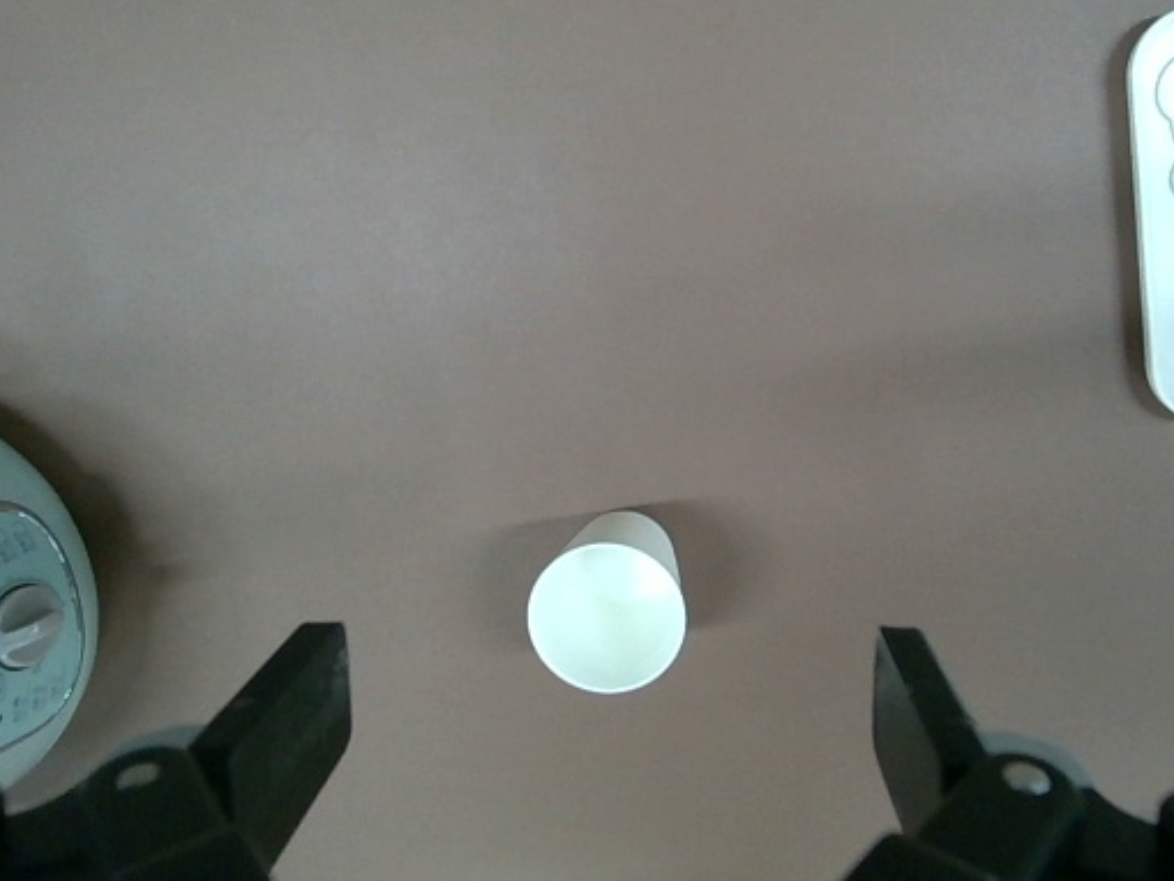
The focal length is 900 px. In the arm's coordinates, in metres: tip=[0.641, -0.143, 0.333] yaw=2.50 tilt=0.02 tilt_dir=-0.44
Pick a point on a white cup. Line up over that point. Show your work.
White cup: at (605, 610)
Where the gripper would land: (663, 392)
Offset right in the picture ≈ -0.029 m
Offset up in the picture ≈ -0.099 m
Picture right, in the arm's axes = (cos(yaw), sin(yaw)) = (cos(2.50), sin(2.50)) = (-0.801, 0.598)
Picture up, in the arm's axes = (-sin(yaw), cos(yaw)) = (-0.598, -0.801)
Move = offset right × picture right + offset up × picture up = -0.029 × (-0.801, 0.598) + (-0.099) × (-0.598, -0.801) = (0.082, 0.062) m
Target = tip + move = (0.641, -0.143) + (0.082, 0.062) = (0.723, -0.081) m
Distance to move = √(0.082² + 0.062²) = 0.103 m
Lined up before the move (within 0.02 m)? 0.103 ≥ 0.02, so no
